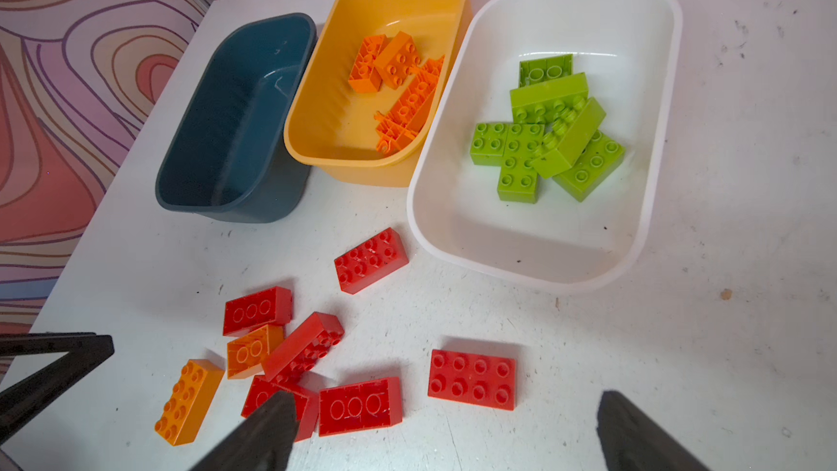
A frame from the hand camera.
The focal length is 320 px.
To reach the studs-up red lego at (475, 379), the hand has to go right.
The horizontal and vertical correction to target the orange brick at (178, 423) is 24.4 cm to the left and 20.6 cm down.
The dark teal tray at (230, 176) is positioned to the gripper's left.
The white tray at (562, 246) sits 20.0 cm from the gripper's fingertips.
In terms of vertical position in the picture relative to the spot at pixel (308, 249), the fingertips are further down.
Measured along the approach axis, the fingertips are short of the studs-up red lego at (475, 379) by 10.2 cm.
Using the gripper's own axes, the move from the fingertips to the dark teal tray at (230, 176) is 27.3 cm to the left, 5.2 cm down and 34.8 cm forward.
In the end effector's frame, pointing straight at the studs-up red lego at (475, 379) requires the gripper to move down.
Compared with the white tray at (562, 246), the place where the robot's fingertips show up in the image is lower.
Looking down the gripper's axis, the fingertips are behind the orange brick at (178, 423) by 13.3 cm.
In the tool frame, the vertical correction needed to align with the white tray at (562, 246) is 4.7 cm down.
